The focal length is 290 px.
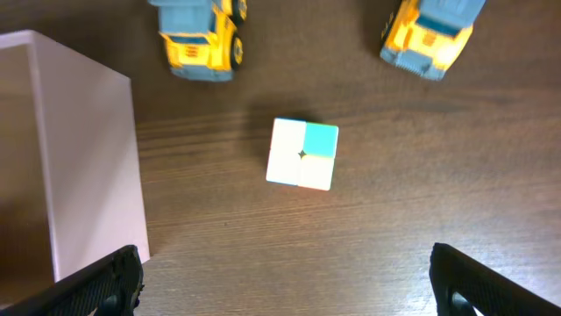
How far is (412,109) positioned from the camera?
26.0cm

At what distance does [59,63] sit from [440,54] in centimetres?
28.6

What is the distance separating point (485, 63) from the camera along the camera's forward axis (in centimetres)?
25.5

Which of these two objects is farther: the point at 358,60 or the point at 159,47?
the point at 159,47

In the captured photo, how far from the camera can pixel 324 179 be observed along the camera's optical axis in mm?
216

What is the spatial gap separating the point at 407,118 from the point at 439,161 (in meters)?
0.048

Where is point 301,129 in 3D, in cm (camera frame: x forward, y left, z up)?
(21.9, -1.8, 2.1)

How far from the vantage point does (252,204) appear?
0.272m

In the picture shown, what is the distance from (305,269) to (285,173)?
10.5 centimetres

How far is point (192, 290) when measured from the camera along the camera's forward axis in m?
0.275

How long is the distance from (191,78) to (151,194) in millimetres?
121

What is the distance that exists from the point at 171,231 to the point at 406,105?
0.254 metres

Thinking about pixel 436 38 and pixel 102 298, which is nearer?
pixel 102 298

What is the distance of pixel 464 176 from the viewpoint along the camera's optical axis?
0.831 feet

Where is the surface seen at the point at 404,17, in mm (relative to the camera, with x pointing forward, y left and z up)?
(222, -100, 110)

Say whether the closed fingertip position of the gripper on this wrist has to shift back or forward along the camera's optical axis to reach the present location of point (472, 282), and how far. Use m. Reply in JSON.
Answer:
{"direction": "back", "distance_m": 0.021}

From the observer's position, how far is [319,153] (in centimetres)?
21.7

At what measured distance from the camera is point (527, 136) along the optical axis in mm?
249

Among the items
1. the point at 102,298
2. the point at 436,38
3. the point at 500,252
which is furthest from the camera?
the point at 500,252

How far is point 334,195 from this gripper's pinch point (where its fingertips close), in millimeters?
178

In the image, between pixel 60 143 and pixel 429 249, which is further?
pixel 429 249

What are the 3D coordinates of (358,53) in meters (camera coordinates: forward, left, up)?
(0.267, -0.076, 0.097)

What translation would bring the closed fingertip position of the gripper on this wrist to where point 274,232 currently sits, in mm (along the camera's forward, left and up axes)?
(174, 3, -36)

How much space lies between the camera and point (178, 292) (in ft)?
0.908

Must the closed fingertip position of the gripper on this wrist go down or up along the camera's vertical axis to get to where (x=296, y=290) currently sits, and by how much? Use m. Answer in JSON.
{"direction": "down", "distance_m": 0.090}

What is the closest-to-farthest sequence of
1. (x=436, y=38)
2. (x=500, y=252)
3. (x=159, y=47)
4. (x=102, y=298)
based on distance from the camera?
1. (x=102, y=298)
2. (x=436, y=38)
3. (x=500, y=252)
4. (x=159, y=47)

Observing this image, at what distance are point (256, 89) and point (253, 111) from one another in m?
0.022
